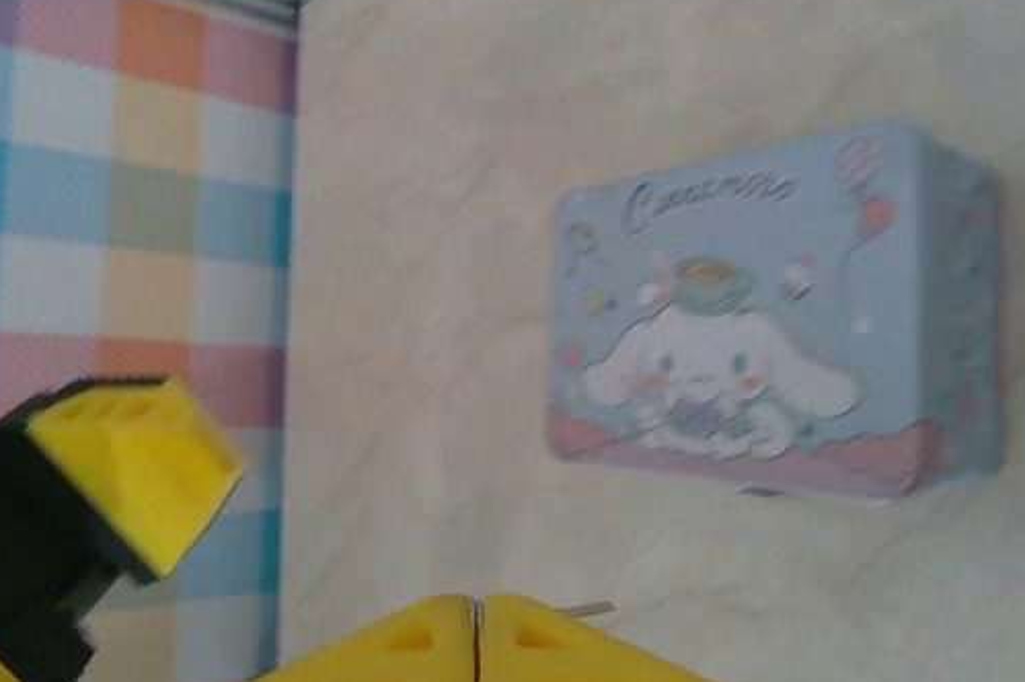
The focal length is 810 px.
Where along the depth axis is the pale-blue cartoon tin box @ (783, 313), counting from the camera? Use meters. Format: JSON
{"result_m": 0.295}
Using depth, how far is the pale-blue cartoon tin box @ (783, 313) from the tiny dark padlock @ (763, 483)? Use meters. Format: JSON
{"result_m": 0.063}
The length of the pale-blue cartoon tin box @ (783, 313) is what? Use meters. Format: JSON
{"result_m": 0.181}
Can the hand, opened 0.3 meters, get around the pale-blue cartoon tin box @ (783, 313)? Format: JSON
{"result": true}
